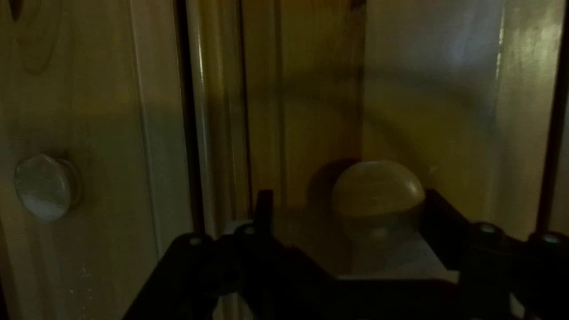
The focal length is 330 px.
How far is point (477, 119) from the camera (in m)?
0.154
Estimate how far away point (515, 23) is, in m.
0.142
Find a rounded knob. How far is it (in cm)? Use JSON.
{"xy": [46, 174], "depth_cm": 20.4}
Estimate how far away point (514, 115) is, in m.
0.149
